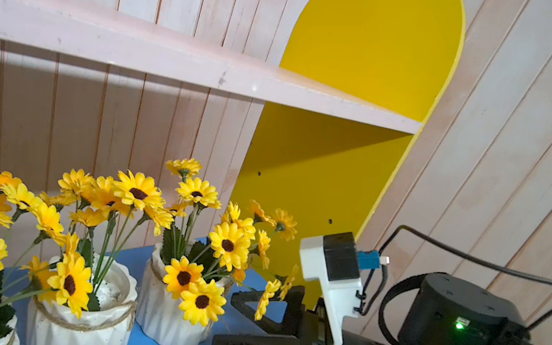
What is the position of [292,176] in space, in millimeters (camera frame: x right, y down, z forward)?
(17, 8, 510)

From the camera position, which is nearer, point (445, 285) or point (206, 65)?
point (206, 65)

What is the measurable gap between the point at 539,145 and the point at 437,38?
0.370 m

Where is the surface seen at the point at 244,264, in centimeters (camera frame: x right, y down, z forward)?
(-3.0, 8.1, 32.6)

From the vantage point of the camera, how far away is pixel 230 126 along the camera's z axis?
742mm

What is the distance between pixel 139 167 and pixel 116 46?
1.638ft

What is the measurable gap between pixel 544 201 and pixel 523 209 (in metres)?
0.026

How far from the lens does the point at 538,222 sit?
68.2 cm

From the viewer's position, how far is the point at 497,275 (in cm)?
70.0

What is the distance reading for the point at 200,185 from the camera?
1.087 ft

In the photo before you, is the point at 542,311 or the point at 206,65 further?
the point at 542,311

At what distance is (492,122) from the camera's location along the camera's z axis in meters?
0.723

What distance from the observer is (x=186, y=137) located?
26.13 inches

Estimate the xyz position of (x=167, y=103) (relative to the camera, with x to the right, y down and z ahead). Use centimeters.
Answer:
(-18.7, -11.0, 60.4)

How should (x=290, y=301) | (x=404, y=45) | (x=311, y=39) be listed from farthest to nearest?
(x=311, y=39)
(x=404, y=45)
(x=290, y=301)

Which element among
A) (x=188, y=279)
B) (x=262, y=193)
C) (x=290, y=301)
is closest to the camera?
(x=188, y=279)

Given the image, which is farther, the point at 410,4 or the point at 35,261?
the point at 410,4

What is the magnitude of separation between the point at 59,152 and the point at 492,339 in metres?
0.531

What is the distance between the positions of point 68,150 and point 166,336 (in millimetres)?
322

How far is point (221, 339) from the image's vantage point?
0.292 meters

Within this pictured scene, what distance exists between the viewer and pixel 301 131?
50.2cm

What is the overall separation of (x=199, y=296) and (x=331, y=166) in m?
0.261

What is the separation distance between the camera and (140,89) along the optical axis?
55.2 centimetres
